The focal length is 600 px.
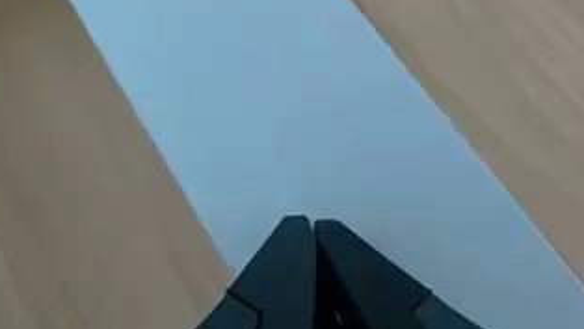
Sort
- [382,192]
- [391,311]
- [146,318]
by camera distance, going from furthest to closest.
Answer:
1. [146,318]
2. [382,192]
3. [391,311]

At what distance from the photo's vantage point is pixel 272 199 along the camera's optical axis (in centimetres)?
12.9

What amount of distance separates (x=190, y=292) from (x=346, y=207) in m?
0.079

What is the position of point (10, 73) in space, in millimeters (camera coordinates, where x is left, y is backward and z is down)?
(104, -215, -34)

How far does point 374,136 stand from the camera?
0.429 ft

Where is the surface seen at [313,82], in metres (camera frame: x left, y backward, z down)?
(-0.005, -0.137, -0.019)

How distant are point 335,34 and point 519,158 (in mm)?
78

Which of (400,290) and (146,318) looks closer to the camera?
(400,290)

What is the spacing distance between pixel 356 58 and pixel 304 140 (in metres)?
0.024

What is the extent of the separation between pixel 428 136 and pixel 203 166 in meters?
0.049

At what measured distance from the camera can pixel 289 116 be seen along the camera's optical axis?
13.5 cm

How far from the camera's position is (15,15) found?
0.728 feet

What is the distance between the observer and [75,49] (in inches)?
8.44

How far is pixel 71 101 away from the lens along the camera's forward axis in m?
0.208

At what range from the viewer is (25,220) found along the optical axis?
0.197 meters

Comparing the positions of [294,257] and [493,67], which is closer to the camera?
[294,257]

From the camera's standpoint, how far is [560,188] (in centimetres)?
18.2
